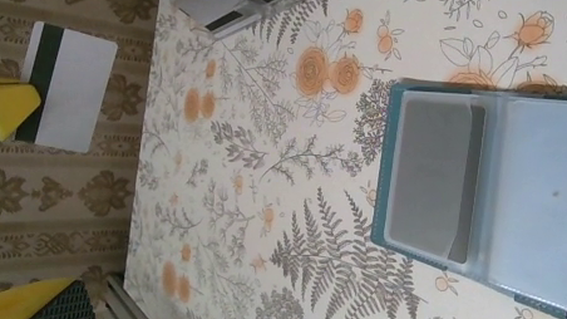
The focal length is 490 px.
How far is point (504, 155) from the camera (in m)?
0.25
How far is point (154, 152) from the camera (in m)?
0.63
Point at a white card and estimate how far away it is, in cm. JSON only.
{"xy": [72, 88], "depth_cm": 34.4}
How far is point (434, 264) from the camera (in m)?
0.28
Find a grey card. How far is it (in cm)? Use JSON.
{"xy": [434, 175], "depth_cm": 28.1}
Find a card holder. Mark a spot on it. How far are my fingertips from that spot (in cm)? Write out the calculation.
Where the fingertips would meet: at (331, 298), depth ≈ 9.3 cm
Card holder: at (522, 189), depth ≈ 24.1 cm
Forward = object depth − fingertip depth = 24.1 − 9.3 = 14.8 cm
Right of the fingertips ≈ 9.6 cm
Down from the fingertips ≈ 0.3 cm
Straight-line distance = √(forward² + right² + down²) = √(14.8² + 9.6² + 0.3²) = 17.6 cm
